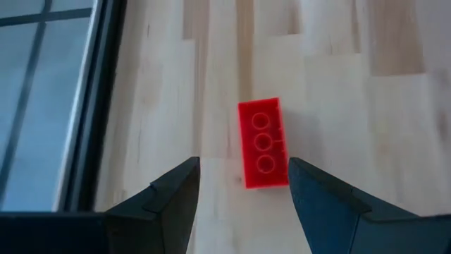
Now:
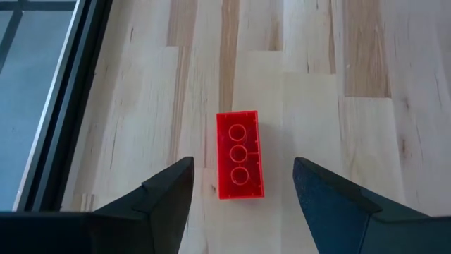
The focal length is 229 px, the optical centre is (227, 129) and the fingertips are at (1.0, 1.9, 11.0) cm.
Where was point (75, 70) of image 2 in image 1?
[97, 73]
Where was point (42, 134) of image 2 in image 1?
[73, 137]
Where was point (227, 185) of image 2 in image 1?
[252, 174]
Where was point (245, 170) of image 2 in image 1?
[271, 158]
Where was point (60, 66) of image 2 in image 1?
[83, 71]
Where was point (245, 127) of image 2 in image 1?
[268, 115]
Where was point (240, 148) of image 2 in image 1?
[264, 136]
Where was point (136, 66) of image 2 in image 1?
[155, 63]
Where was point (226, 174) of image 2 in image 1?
[251, 163]
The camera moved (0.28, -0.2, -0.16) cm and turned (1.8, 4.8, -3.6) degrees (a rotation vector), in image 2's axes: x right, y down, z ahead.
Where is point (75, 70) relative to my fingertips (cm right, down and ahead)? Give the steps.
Same point in image 1: (97, 73)
Lens distortion: small
Corrected for the turn = (97, 73) rotated by (-1.8, -4.8, 3.6) degrees = (75, 69)
Shift in y = 69 - 70 = -1 px, too small to triangulate
Depth ~ 21.3 cm
Right of the camera ~ -14.3 cm
Down from the camera ~ -5.5 cm
Offset = (right, down, depth) - fingertips = (-14.3, -5.5, 21.3) - (1.0, 1.9, 11.0) = (-15.3, -7.4, 10.3) cm
Would the fingertips close on that exact spot? no
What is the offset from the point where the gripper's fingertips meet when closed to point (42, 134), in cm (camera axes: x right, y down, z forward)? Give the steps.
Same point in image 1: (73, 137)
Lens distortion: small
Corrected for the turn = (73, 137) rotated by (-1.8, -4.8, 3.6) degrees = (43, 134)
Shift in x = 43 - 42 = 1 px, too small to triangulate
Depth ~ 19.9 cm
Right of the camera ~ -16.3 cm
Down from the camera ~ 0.5 cm
Offset = (right, down, depth) - fingertips = (-16.3, 0.5, 19.9) - (1.0, 1.9, 11.0) = (-17.3, -1.4, 8.9) cm
Would the fingertips close on that exact spot? no
